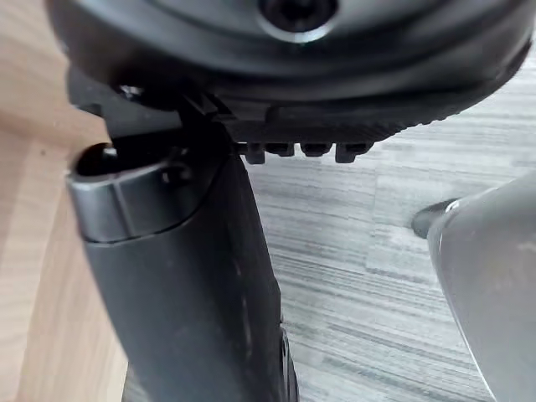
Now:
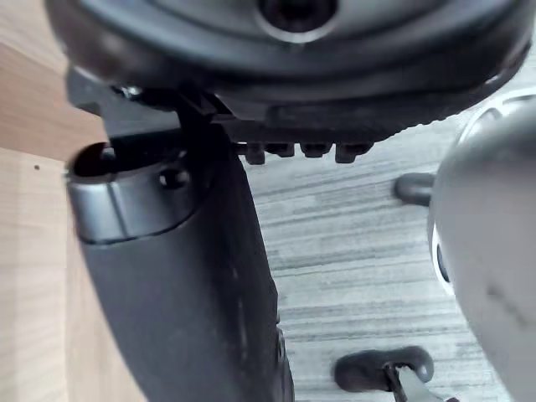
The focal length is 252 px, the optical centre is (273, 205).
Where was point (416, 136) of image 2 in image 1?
[352, 233]
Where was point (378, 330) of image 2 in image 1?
hidden
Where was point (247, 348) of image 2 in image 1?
on the gripper
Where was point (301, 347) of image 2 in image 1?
hidden
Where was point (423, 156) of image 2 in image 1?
[350, 254]
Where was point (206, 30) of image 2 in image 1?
on the gripper
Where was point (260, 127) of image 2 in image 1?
on the gripper
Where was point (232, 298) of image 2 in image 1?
on the gripper
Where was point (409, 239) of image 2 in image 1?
[311, 323]
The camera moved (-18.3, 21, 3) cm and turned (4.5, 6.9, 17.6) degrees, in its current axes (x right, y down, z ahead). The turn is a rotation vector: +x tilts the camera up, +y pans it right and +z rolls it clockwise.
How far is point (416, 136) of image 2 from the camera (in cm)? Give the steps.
Same point in image 1: (352, 233)
Lens distortion: small
With the camera's turn undone = (352, 233) rotated by (-4.5, -6.9, -17.6) degrees = (328, 232)
Shift in y = 232 − 136 = 96 px
Pixels from centre = 232 − 205 = 27 px
Depth = (focal length × move down − pixels from centre × move ahead) / shift = (252 × 21 − 27 × 3) / 96 = (5292 − 81) / 96 = 5211 / 96 = 54.3 cm
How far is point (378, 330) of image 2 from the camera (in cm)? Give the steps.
Same point in image 1: hidden, so can't triangulate
Depth by eye ≈ 52.7 cm
